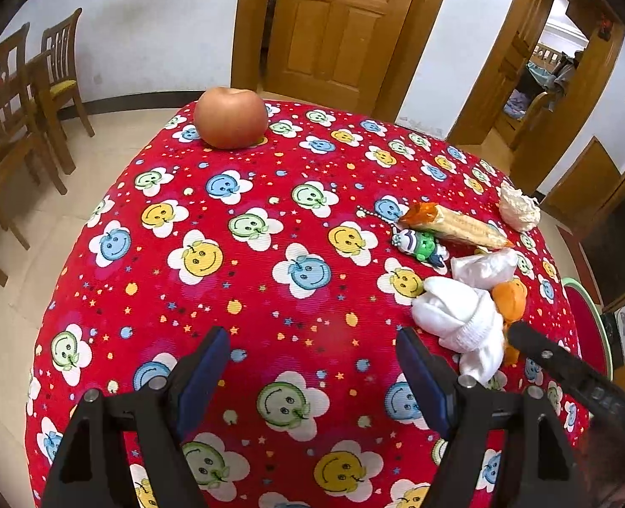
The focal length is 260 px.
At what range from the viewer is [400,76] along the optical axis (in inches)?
43.15

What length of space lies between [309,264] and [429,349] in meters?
0.10

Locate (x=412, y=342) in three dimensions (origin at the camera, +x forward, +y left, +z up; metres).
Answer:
(0.097, -0.041, -0.036)

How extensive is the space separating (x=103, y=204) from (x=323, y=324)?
21.0 cm

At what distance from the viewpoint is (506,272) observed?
17.8cm

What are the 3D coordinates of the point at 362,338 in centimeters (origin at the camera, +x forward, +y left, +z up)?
(15.3, -3.1, -5.3)

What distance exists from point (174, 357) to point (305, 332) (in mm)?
79

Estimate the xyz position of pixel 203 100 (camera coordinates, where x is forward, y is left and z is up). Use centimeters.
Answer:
(19.9, 10.3, 14.6)

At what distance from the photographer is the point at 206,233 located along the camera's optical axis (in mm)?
174

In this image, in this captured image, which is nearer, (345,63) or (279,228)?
(279,228)

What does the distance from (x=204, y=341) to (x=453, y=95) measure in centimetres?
160.9

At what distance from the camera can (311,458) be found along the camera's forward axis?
0.11 m

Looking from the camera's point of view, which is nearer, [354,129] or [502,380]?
[502,380]

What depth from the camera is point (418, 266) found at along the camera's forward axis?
0.636 ft

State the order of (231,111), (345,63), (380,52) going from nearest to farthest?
1. (231,111)
2. (380,52)
3. (345,63)

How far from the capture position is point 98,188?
2.926ft

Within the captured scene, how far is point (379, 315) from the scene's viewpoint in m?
0.16

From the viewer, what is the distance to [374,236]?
0.20m

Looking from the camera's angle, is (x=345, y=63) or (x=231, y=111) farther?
(x=345, y=63)

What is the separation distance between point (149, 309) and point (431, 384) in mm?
155

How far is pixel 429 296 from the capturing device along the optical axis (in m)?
0.15

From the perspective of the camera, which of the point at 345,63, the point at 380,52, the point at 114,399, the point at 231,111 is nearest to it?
the point at 114,399

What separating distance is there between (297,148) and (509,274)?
240mm
